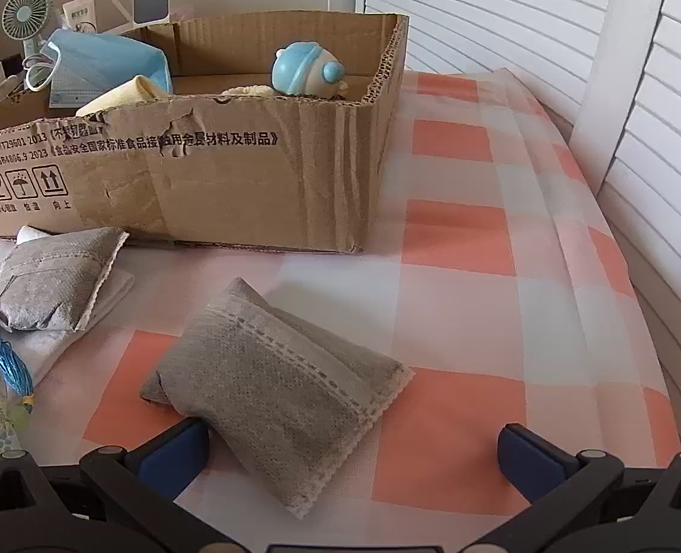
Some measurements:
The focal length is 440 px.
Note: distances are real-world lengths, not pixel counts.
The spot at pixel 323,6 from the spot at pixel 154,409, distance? Roughly 1019 millimeters
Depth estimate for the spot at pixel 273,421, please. Roughly 139 millimeters
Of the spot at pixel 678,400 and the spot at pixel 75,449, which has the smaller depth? The spot at pixel 75,449
